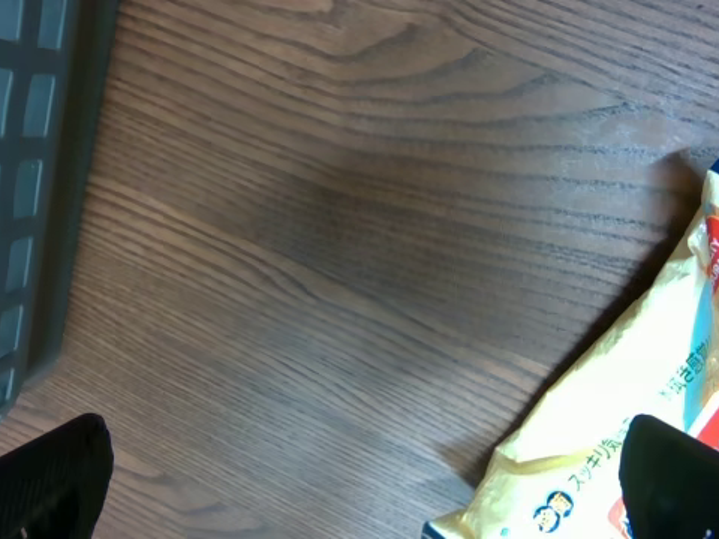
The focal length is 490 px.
The depth at the snack bag located at column 712, row 358 is 18.2 centimetres.
Compared with the fingertips, the snack bag located at column 712, row 358 sits off to the side by 13.5 centimetres right.
